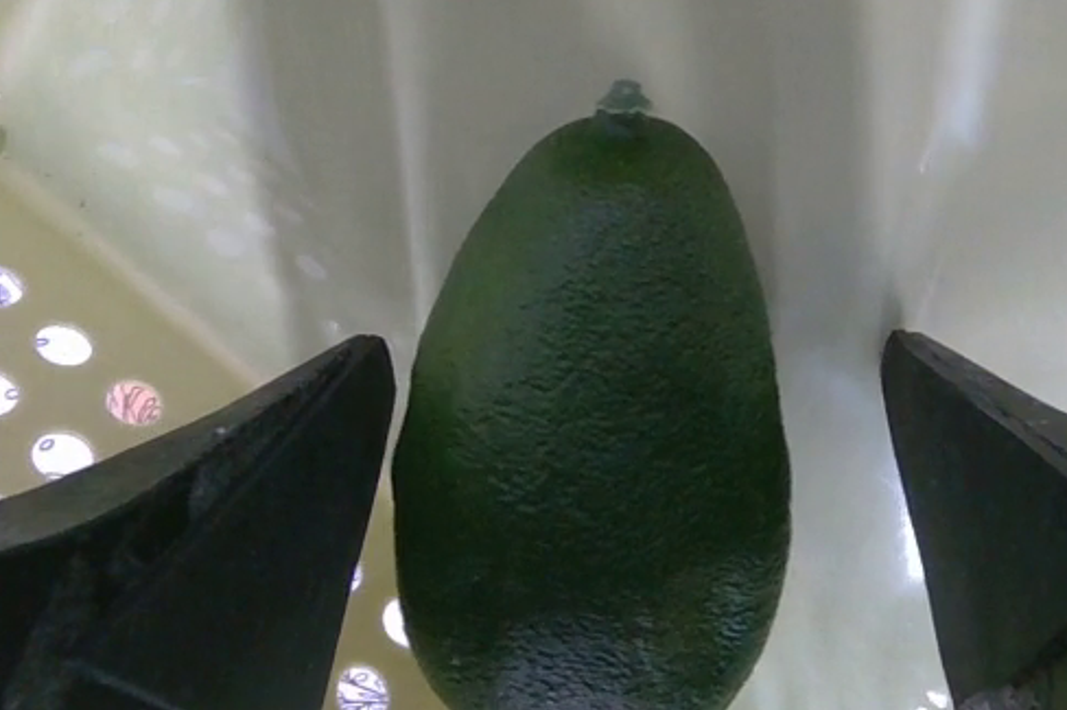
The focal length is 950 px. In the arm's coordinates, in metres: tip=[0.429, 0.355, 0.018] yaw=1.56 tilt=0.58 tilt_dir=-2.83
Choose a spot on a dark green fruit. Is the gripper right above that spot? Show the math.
Dark green fruit: at (589, 457)
Going straight down, the gripper lands at: (635, 356)
Offset right in the image ≈ 0.004 m
Offset up in the image ≈ 0.007 m (measured parallel to the ground, though from here the point appears below the landing spot)
Image right, in the arm's axes = (cos(yaw), sin(yaw)) = (cos(1.56), sin(1.56)) = (0.011, 1.000)
Image up, in the arm's axes = (-sin(yaw), cos(yaw)) = (-1.000, 0.011)
Move = offset right · image right + offset up · image up = 0.004 · (0.011, 1.000) + 0.007 · (-1.000, 0.011) = (-0.007, 0.004) m
New position = tip + move = (0.429, 0.355) + (-0.007, 0.004) = (0.422, 0.359) m
Length of the move = √((-0.007)² + 0.004²) = 0.008 m
Lined up (within 0.02 m)? 0.008 < 0.02, so yes
